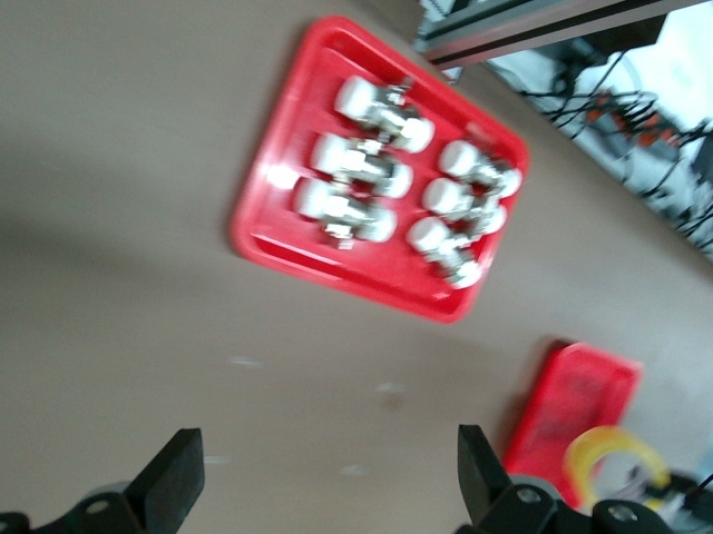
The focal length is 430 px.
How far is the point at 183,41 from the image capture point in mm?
393

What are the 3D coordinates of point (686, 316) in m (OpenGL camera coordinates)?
(0.705, -0.097, -0.923)

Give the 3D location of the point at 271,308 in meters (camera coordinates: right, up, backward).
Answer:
(-0.102, -0.042, -0.497)

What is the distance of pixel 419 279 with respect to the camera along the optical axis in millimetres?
576

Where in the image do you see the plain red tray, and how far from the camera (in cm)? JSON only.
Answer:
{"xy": [574, 399], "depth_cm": 79.5}

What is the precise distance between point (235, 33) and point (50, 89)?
167mm

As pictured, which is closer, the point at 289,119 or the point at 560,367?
the point at 289,119

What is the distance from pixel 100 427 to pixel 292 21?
461 mm

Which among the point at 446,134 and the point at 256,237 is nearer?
the point at 256,237

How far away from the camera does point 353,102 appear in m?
0.452

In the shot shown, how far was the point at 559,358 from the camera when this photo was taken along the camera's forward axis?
0.730 meters

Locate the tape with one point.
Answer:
[613,467]

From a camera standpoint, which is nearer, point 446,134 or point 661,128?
point 446,134

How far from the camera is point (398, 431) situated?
0.632m

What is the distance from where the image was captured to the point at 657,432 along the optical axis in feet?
3.264

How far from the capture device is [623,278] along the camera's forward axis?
0.786 metres

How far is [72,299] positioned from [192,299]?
10.7 cm

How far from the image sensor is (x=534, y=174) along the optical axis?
2.056ft

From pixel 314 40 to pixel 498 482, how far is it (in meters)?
0.431
